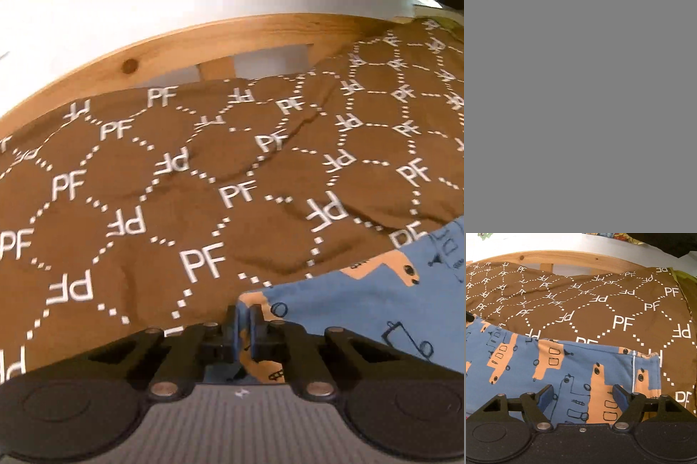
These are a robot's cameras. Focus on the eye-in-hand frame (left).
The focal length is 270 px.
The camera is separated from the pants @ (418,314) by 127 millimetres.
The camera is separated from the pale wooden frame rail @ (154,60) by 259 millimetres.
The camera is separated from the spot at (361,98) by 260 millimetres.
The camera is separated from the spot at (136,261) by 182 millimetres.
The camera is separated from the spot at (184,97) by 274 millimetres.
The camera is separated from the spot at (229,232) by 195 millimetres.
